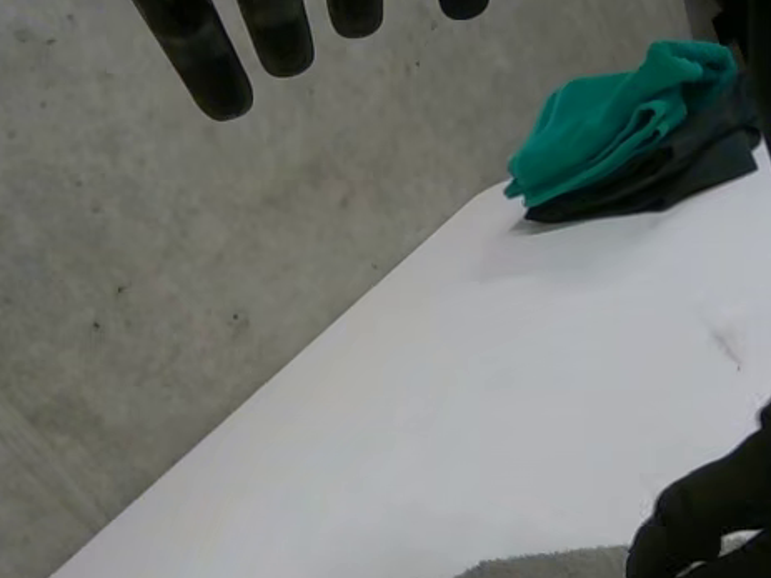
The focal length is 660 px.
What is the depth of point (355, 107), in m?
0.846
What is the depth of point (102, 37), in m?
0.633
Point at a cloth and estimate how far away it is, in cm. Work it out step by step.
Location: (603, 119)
Edge pixels: (514, 177), (718, 46)
Apparent size = √((718 − 514)² + (177 − 46)²) = 242 px
True size ≈ 23.2 cm
Depth = focal length × true size ÷ apparent size = 660 × 23.2 ÷ 242 = 63.3 cm
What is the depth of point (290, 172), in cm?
76.8
